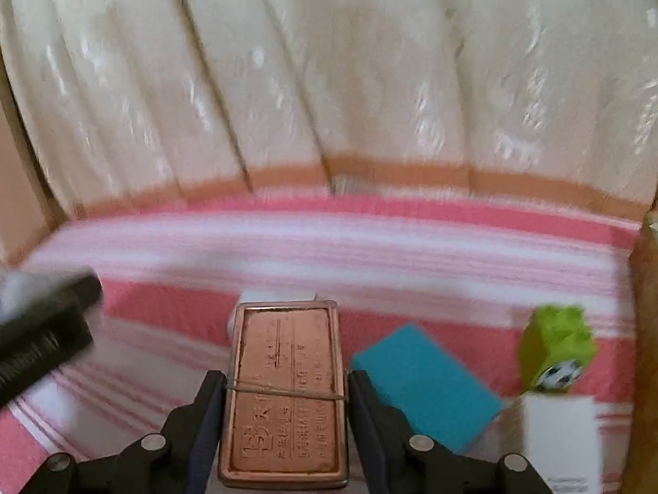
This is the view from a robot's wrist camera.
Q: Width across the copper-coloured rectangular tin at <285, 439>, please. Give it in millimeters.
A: Probably around 41 millimeters.
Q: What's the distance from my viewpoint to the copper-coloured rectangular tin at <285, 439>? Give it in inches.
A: Maybe 3.8 inches.
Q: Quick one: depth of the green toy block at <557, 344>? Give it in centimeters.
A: I'd say 11.4 centimeters.
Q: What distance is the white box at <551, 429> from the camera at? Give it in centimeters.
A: It's about 9.6 centimeters away.
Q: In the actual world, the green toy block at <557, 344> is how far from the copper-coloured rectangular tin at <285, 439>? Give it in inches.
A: roughly 5.1 inches
